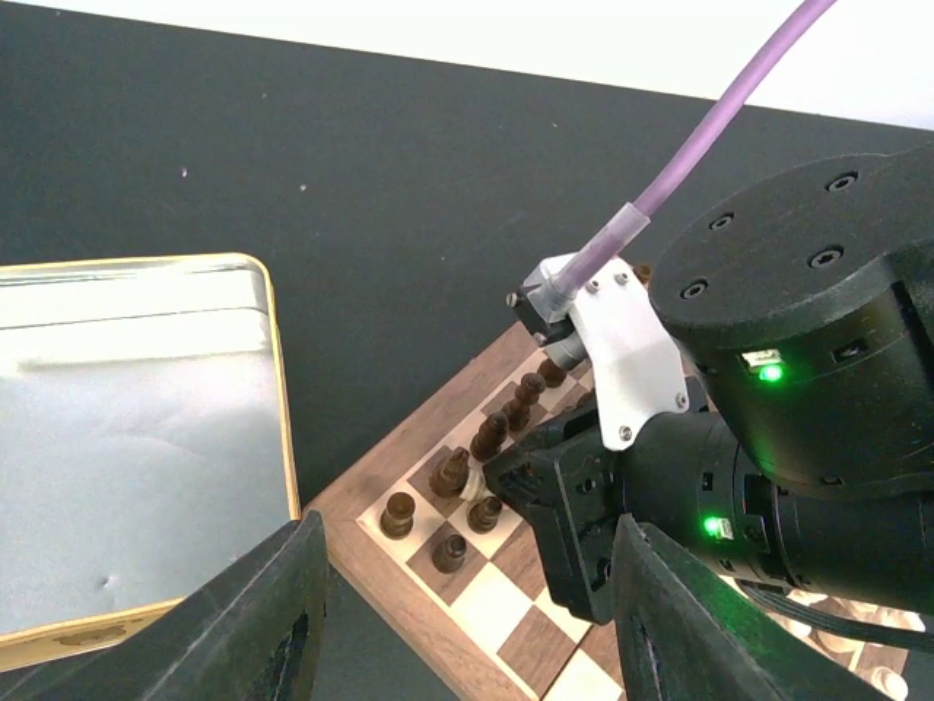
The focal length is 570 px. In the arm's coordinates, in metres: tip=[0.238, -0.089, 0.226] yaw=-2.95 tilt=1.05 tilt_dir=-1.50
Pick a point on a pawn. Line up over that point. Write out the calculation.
Pawn: pixel (488, 441)
Spot straight below the gripper: (378, 668)
Error right in the image ≈ 0.044 m
Error up in the image ≈ 0.104 m
Image right, in the arm's axes = (cos(yaw), sin(yaw)) = (cos(-2.95), sin(-2.95)) = (-0.982, -0.190)
Image up, in the arm's axes = (-sin(yaw), cos(yaw)) = (0.190, -0.982)
Move = error right × image right + error up × image up = 0.044 × (-0.982, -0.190) + 0.104 × (0.190, -0.982) = (-0.023, -0.110) m
New position = tip + move = (0.238, -0.089) + (-0.023, -0.110) = (0.215, -0.199) m
Length of the move = √((-0.023)² + (-0.110)²) = 0.112 m
Lined up before moving (within 0.02 m)? 0.112 ≥ 0.02, so no
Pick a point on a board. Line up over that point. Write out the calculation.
Board: pixel (485, 624)
Spot straight below the gripper: (378, 668)
Error right in the image ≈ 0.047 m
Error up in the image ≈ 0.018 m
Image right, in the arm's axes = (cos(yaw), sin(yaw)) = (cos(-2.95), sin(-2.95)) = (-0.982, -0.190)
Image up, in the arm's axes = (-sin(yaw), cos(yaw)) = (0.190, -0.982)
Move = error right × image right + error up × image up = 0.047 × (-0.982, -0.190) + 0.018 × (0.190, -0.982) = (-0.043, -0.027) m
New position = tip + move = (0.238, -0.089) + (-0.043, -0.027) = (0.195, -0.116) m
Length of the move = √((-0.043)² + (-0.027)²) = 0.051 m
Lined up before moving (within 0.02 m)? 0.051 ≥ 0.02, so no
